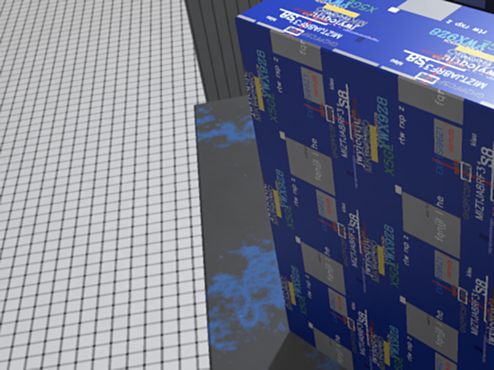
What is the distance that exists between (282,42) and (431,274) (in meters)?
0.12

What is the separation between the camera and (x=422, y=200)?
1.059 ft

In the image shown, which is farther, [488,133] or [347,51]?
[347,51]

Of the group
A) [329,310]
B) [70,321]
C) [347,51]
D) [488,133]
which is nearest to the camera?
[488,133]

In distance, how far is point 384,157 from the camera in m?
0.33

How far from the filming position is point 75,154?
214.8 cm

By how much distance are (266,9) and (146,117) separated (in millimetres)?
1911

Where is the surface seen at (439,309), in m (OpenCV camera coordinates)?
(0.084, 0.055, 0.355)

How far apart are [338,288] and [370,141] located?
108mm

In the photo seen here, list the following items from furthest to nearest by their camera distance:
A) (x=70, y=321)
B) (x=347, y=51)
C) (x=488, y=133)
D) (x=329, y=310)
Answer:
(x=70, y=321) > (x=329, y=310) > (x=347, y=51) > (x=488, y=133)

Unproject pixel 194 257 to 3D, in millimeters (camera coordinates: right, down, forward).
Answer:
(-116, 158, 1773)

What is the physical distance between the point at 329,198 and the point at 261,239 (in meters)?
0.18

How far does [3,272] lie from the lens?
1.83m

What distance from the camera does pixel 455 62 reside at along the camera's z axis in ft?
0.97

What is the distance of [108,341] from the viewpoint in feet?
5.31

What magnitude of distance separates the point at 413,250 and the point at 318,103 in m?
0.07

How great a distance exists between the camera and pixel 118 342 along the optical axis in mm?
1613

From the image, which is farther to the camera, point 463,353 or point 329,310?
point 329,310

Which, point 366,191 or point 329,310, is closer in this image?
point 366,191

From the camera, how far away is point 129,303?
1693 millimetres

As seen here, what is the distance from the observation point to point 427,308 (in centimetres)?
36.1

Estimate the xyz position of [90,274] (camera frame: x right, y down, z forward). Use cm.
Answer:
(-34.4, 19.6, 178.0)

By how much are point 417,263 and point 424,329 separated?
0.04 m
